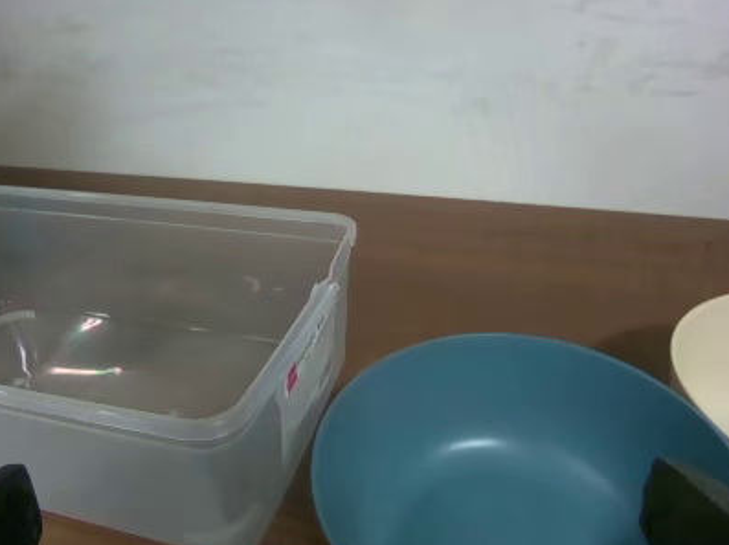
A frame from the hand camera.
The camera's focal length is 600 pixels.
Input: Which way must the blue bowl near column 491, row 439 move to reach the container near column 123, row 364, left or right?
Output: Left.
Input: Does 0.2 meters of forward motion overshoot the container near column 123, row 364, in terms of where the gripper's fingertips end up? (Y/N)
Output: N.
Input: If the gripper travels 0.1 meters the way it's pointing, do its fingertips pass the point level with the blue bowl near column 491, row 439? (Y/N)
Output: N.
